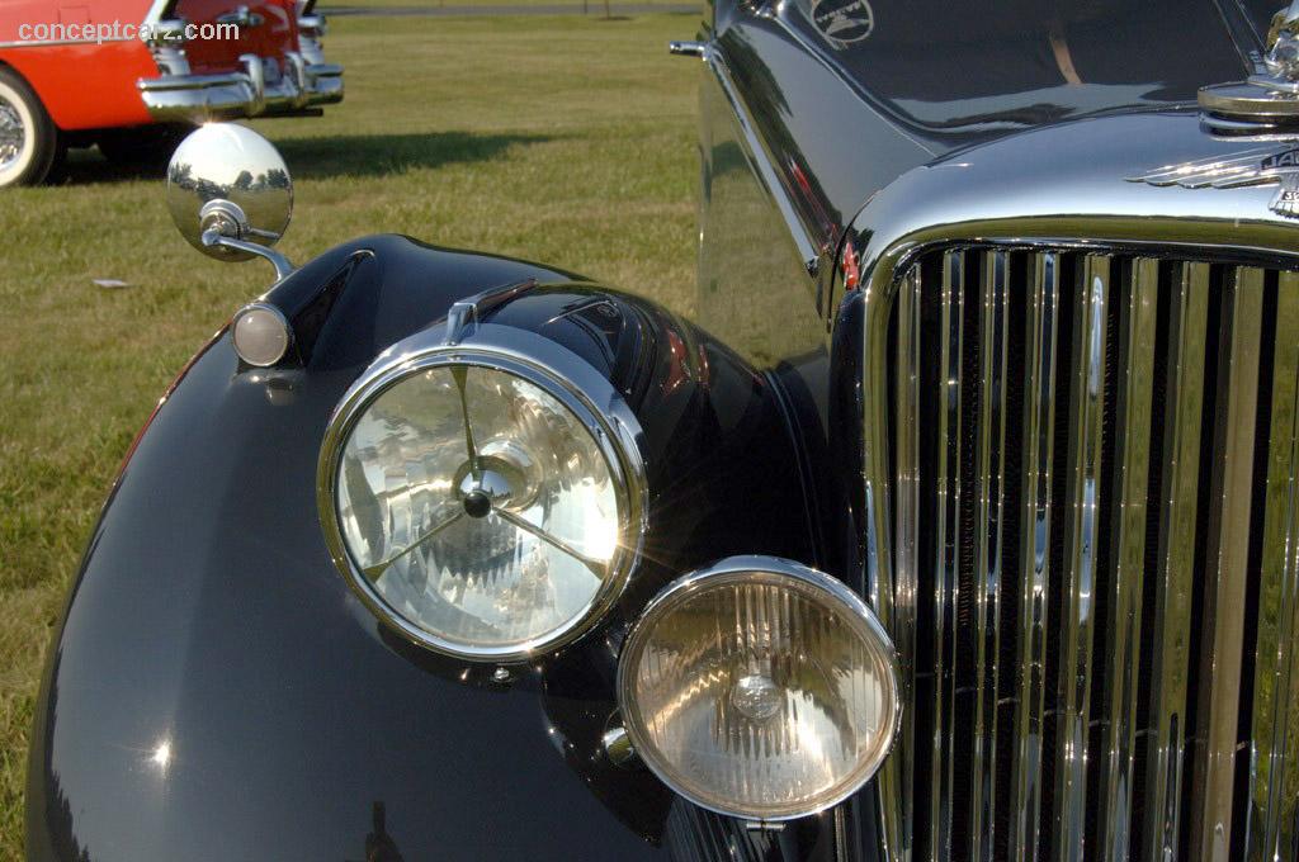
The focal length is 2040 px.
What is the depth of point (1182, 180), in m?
1.755
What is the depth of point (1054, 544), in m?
1.821
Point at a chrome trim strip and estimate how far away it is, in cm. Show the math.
Location: (765, 166)
Opposite edges: (705, 45), (817, 275)
Apparent size = sqrt((817 - 705)**2 + (275 - 45)**2) = 256 px
Actual size ~ 28.0 cm
Distance = focal length * actual size / apparent size = 2040 * 28.0 / 256 = 223.1 cm
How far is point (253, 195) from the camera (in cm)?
216.3
